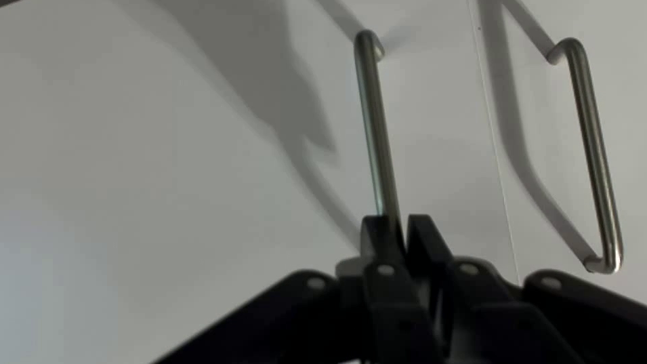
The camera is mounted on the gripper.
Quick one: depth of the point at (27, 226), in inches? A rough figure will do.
11 inches.
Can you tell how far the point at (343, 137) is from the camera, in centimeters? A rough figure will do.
26 centimeters.
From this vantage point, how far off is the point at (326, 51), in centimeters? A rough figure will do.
27 centimeters.
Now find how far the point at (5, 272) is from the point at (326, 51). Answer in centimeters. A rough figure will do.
22 centimeters.
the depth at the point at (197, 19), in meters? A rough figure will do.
0.27 meters.
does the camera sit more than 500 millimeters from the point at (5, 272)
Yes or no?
No.
